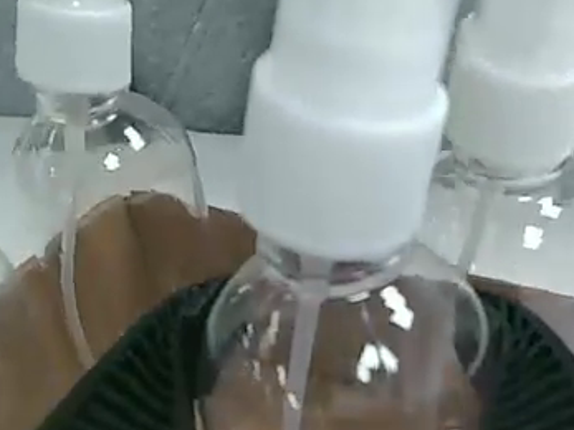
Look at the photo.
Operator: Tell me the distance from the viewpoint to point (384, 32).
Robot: It's roughly 7.7 centimeters from the lens.
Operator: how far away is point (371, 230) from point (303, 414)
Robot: Just about 2.9 centimeters.
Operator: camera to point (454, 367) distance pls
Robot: Somewhere near 10.4 centimeters.
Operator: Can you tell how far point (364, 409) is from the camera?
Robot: Roughly 9.9 centimeters.
